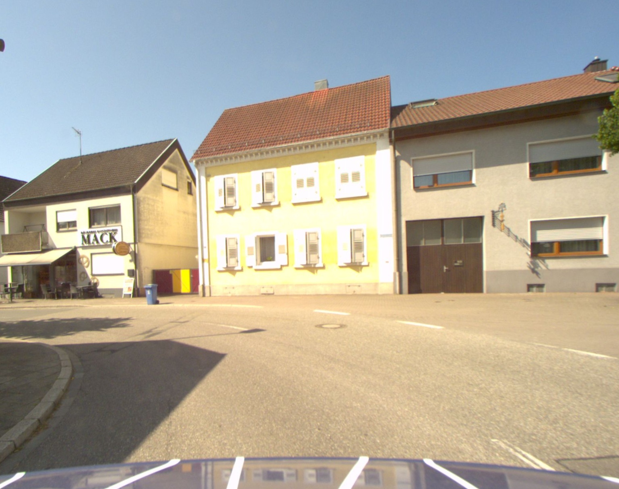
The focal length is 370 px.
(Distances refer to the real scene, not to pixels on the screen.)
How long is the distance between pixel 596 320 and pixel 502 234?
648 centimetres

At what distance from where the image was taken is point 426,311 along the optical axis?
1210 cm

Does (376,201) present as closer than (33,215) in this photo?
Yes

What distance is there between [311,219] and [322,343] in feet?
35.1

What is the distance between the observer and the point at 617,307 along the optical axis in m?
12.2

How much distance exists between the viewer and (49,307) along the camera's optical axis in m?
16.1

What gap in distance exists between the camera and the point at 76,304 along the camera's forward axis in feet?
56.6

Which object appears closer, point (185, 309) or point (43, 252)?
point (185, 309)

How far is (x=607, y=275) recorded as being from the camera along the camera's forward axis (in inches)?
612

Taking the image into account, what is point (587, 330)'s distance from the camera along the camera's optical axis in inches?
354

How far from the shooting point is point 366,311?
40.3 ft

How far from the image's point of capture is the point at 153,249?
2091cm

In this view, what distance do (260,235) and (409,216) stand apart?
6.77 m

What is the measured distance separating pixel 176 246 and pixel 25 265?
905cm

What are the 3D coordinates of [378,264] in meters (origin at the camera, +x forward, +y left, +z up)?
(17.10, -2.82, -0.94)

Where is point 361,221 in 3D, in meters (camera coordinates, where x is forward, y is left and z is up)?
(17.34, -2.10, 1.00)

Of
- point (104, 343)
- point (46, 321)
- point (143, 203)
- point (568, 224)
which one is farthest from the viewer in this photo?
point (143, 203)

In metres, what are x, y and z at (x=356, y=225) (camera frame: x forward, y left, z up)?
(17.38, -1.88, 0.82)

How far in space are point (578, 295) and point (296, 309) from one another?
33.5 ft

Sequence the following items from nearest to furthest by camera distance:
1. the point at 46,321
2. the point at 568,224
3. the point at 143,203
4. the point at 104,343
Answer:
the point at 104,343 < the point at 46,321 < the point at 568,224 < the point at 143,203

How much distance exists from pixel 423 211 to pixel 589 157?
5.77 m

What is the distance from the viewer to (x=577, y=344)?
298 inches

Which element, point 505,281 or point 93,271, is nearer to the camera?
point 505,281
